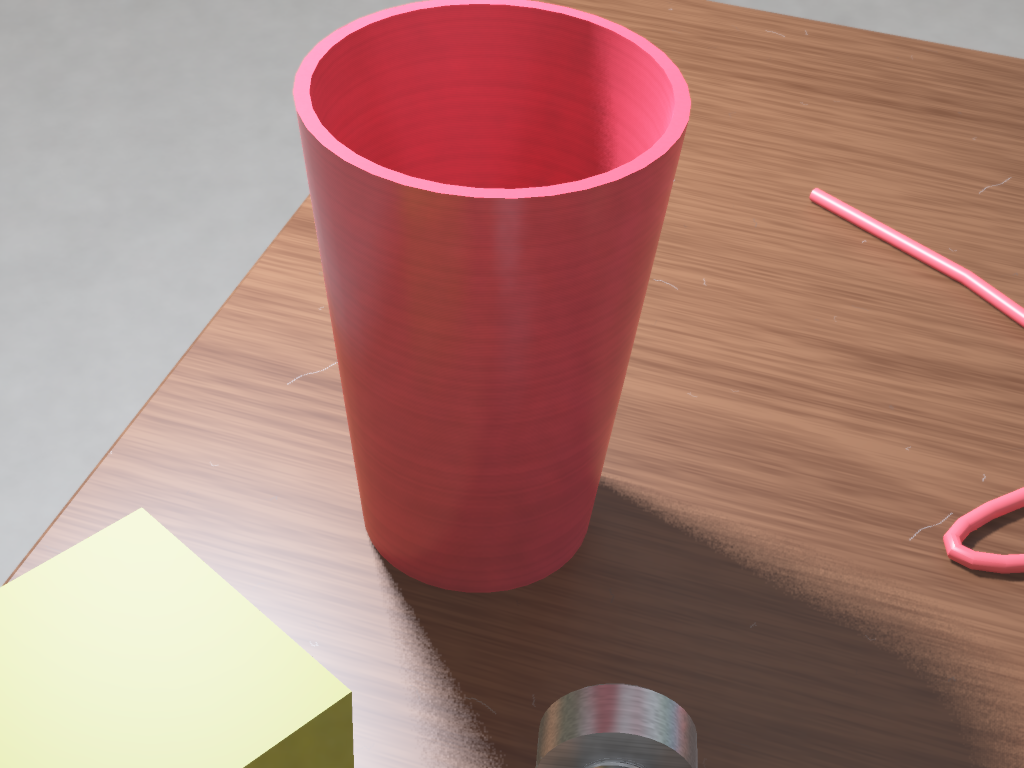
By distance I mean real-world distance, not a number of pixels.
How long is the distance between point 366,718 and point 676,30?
315mm

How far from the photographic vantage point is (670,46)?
562mm

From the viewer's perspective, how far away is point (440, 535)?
352mm

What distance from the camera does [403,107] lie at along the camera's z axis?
0.35 m

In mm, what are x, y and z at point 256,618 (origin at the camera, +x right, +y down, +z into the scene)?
(-43, 40, 279)

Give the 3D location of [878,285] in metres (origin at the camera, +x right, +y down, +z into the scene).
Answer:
(0.102, -0.028, 0.460)

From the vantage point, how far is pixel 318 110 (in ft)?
1.05

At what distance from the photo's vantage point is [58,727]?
26.0 cm

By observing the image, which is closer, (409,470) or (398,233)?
(398,233)

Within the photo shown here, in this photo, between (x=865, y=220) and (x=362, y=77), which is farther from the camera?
(x=865, y=220)

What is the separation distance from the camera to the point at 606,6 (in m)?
0.58

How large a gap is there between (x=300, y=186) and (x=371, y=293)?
147.2 centimetres

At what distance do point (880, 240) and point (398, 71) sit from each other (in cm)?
19.0

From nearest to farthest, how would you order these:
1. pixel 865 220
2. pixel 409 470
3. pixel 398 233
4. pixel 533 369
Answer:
pixel 398 233 < pixel 533 369 < pixel 409 470 < pixel 865 220

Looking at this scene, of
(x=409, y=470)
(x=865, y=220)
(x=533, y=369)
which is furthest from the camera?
(x=865, y=220)

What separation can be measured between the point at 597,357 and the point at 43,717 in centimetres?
12.5

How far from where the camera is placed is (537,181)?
0.36m

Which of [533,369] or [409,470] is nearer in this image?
[533,369]

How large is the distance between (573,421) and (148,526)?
0.290ft

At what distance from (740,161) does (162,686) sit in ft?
0.97

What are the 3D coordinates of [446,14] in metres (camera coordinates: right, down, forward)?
(-0.014, -0.076, 0.340)

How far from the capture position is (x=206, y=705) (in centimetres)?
26.5

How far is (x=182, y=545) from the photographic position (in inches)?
11.48
